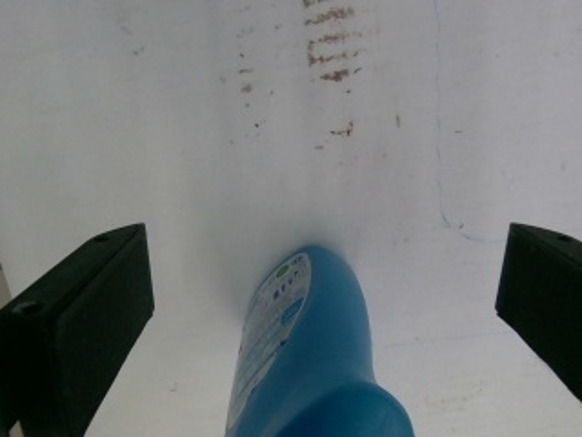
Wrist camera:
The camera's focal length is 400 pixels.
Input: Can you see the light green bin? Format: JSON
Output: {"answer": false}
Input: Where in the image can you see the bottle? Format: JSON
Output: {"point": [311, 355]}
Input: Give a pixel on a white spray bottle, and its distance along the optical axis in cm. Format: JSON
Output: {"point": null, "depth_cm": null}
